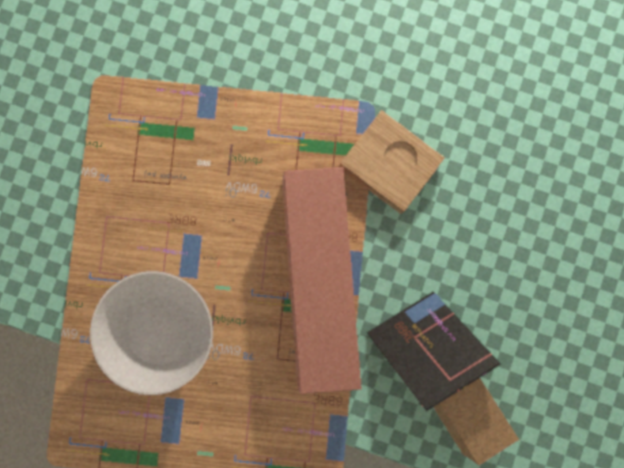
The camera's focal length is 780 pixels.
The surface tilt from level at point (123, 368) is 67°.
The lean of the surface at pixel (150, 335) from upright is 90°.
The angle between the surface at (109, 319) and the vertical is 23°.
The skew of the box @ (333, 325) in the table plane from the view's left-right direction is 86°.
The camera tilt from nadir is 7°.
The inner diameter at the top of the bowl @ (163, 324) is 12.2 cm.
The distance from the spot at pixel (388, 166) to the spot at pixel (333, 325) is 19.2 cm.
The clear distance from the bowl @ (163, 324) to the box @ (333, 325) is 8.5 cm.
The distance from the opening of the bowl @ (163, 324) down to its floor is 5.8 cm.
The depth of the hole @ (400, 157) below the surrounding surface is 0.5 cm.
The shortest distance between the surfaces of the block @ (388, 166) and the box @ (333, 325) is 1.1 cm.
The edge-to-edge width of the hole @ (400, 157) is 3.7 cm.
